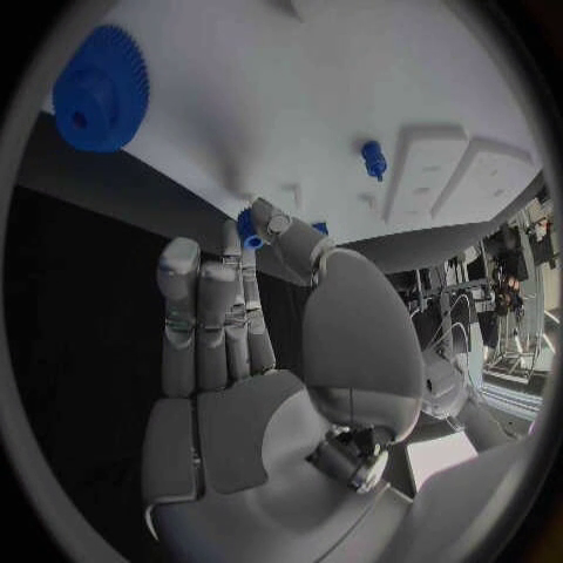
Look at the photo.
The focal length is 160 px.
Prompt: what is distance of point 155,203 to the camera
Response: Roughly 124 mm.

Prompt: Estimate the real-world distance between point 155,203 and point 293,198.
Response: Roughly 140 mm.

Prompt: quick check: point 182,120 or point 361,163 closer to cam?
Response: Point 182,120.

Prompt: Which lies at a shorter distance from the camera: point 416,236 or point 293,198?
Response: Point 293,198.

